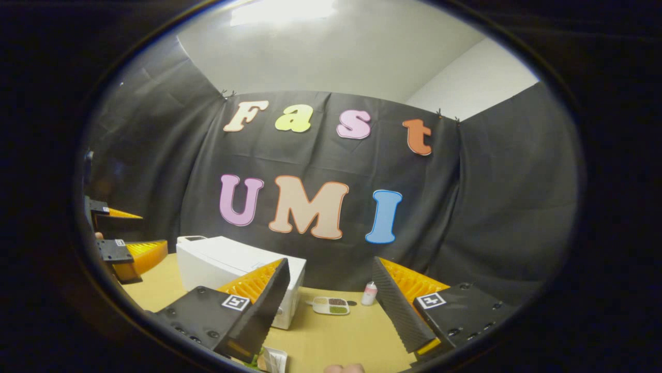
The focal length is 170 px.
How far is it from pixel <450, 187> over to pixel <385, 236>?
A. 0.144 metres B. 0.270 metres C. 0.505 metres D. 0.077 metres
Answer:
C.
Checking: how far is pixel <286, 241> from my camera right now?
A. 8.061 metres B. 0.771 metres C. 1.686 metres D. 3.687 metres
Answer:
B.
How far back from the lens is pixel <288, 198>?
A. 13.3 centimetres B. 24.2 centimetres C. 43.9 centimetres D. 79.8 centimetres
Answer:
D.
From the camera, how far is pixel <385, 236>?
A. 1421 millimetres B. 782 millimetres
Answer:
B.
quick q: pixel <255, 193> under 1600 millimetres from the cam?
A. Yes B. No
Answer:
A.
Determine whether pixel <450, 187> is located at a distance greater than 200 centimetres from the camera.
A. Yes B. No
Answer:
B.
